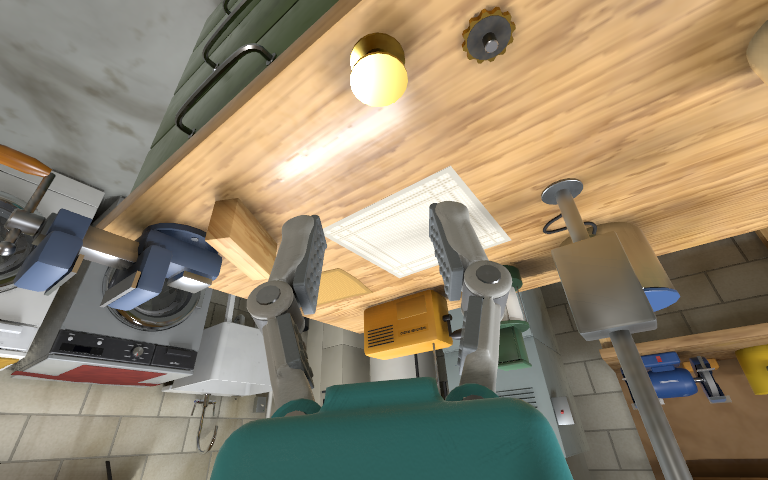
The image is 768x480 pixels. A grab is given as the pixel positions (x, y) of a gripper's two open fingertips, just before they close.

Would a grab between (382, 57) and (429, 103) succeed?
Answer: No

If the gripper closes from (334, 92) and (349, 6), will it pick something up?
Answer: No

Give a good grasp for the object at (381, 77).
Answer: [[340, 68], [416, 62]]

